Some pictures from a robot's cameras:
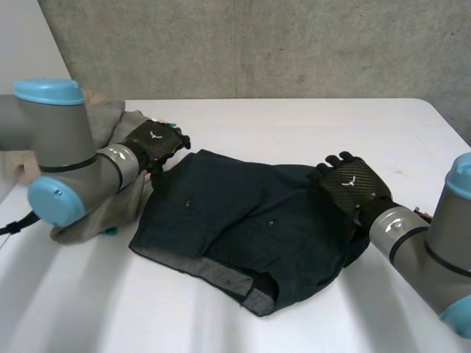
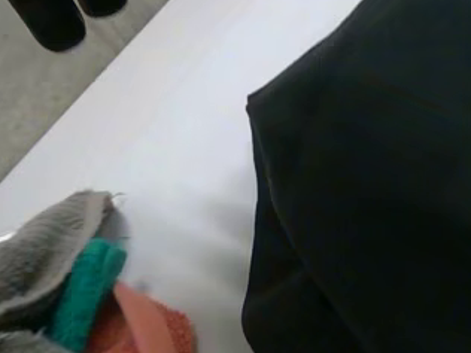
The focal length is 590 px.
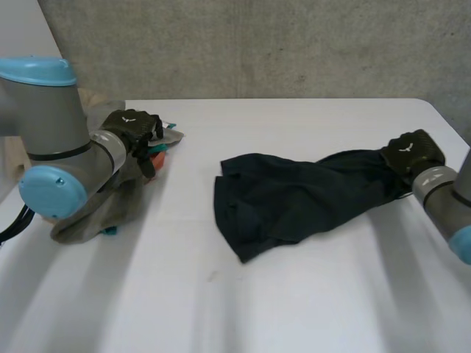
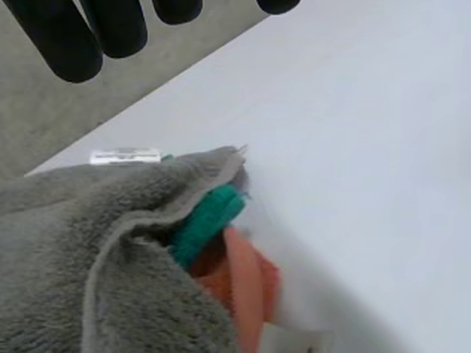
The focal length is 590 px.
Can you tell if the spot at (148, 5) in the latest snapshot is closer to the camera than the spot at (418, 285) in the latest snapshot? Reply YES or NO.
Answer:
NO
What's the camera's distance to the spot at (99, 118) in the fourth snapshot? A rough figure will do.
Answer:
Relative to the camera, the spot at (99, 118) in the fourth snapshot sits at a depth of 0.62 meters.
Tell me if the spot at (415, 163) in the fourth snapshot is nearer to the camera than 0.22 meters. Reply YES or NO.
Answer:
NO
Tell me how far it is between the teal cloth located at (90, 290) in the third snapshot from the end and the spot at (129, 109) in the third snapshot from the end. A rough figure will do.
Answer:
The distance from the teal cloth located at (90, 290) in the third snapshot from the end to the spot at (129, 109) in the third snapshot from the end is 0.28 meters.
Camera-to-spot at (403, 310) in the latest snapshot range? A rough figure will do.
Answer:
Relative to the camera, the spot at (403, 310) in the latest snapshot sits at a depth of 0.31 meters.
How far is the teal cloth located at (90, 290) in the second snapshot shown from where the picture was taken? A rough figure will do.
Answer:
The distance from the camera to the teal cloth located at (90, 290) in the second snapshot shown is 0.26 meters.
